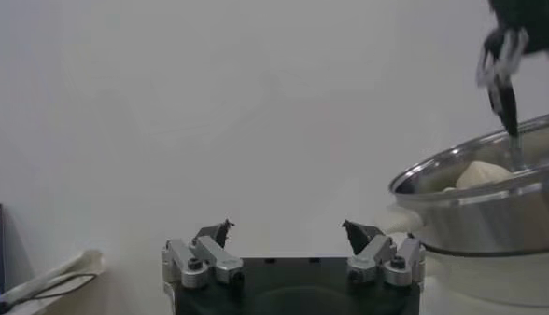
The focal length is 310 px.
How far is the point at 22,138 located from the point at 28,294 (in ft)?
1.11

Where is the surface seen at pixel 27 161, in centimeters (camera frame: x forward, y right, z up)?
(69.0, -56.6, -1.0)

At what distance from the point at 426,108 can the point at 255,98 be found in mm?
333

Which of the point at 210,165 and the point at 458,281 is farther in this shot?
the point at 210,165

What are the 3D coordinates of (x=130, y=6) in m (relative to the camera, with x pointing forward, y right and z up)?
(0.631, -0.301, 0.316)

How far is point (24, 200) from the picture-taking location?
701 mm

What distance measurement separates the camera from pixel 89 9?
64.2 centimetres

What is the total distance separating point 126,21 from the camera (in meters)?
0.64

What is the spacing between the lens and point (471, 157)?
49.6cm

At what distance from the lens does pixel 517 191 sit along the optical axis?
0.28 meters

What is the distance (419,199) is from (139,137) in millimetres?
557

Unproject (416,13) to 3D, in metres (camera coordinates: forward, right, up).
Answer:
(0.573, 0.267, 0.270)

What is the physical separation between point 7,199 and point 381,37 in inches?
35.56

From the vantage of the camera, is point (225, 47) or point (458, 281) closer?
point (458, 281)

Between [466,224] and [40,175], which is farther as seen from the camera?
[40,175]

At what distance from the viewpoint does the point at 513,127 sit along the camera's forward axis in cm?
31.6

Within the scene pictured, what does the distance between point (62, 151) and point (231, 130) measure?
0.39 m

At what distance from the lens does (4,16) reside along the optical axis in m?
0.67

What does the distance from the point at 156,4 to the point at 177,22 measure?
0.06 metres

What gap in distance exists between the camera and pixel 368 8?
582 mm

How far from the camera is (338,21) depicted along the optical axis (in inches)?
23.31
